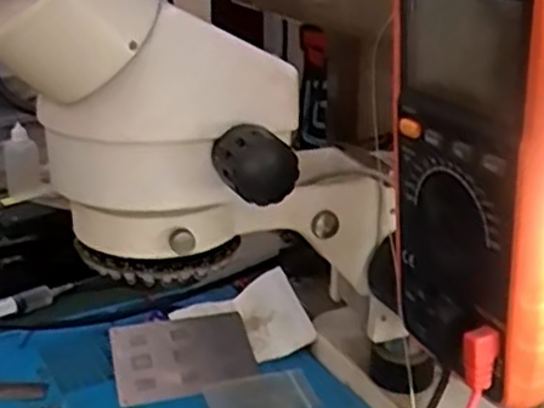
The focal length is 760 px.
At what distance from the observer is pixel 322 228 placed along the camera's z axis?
0.42 metres

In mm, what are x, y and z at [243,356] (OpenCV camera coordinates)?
(-21, 113, 568)

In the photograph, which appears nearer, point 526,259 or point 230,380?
point 526,259

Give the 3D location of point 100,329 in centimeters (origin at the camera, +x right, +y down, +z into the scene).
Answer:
(-13.2, 9.7, 59.9)

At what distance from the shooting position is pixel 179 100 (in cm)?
33.8

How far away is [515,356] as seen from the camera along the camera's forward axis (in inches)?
11.34

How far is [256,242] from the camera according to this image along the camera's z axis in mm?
693

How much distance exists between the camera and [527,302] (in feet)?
0.91

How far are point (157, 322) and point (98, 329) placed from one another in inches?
1.76

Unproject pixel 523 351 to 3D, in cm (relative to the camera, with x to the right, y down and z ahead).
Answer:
(9.6, 5.6, 28.6)

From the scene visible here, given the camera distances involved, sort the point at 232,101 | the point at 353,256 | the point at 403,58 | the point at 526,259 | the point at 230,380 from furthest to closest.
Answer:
the point at 230,380
the point at 353,256
the point at 232,101
the point at 403,58
the point at 526,259

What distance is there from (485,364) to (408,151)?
9.2 centimetres

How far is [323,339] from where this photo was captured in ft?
1.88

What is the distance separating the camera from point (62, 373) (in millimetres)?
556

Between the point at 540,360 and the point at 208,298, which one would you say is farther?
the point at 208,298

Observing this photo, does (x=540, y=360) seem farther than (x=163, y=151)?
No

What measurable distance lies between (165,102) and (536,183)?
161mm

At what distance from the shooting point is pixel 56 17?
1.036 ft

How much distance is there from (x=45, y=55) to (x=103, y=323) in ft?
1.05

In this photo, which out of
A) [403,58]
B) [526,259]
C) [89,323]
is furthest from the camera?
[89,323]

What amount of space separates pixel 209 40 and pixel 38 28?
70 mm

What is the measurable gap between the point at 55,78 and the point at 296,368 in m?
0.30

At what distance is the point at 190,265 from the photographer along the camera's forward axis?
15.40 inches
